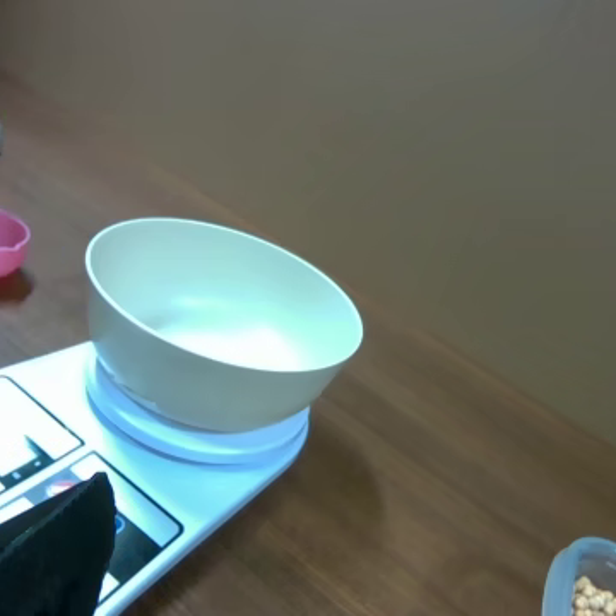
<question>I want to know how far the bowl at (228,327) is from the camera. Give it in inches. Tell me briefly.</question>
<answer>Somewhere near 15.7 inches.</answer>
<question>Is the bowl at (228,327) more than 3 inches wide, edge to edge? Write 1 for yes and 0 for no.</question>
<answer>1</answer>
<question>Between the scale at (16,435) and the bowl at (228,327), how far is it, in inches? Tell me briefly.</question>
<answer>Straight line: 5.9 inches.</answer>
